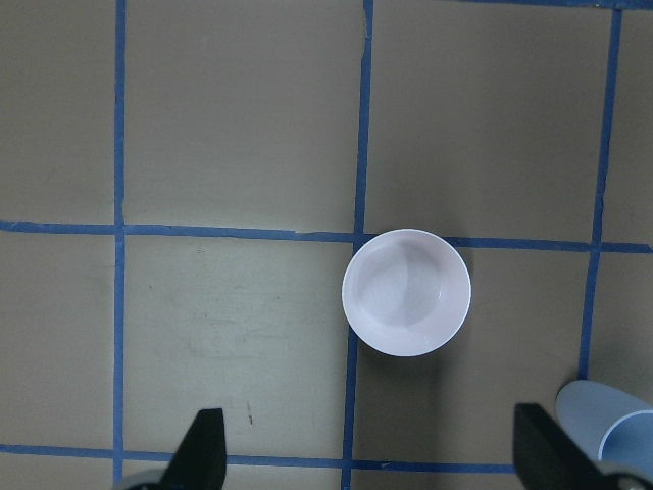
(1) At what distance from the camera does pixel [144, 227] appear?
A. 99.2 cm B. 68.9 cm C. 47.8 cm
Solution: C. 47.8 cm
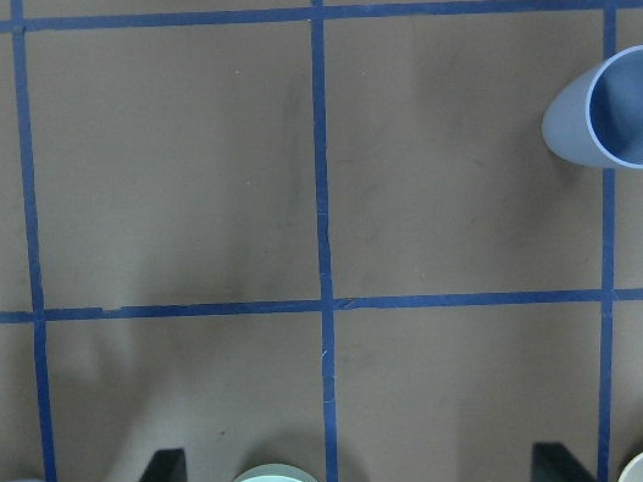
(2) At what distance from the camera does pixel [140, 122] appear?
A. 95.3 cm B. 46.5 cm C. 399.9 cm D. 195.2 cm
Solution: B. 46.5 cm
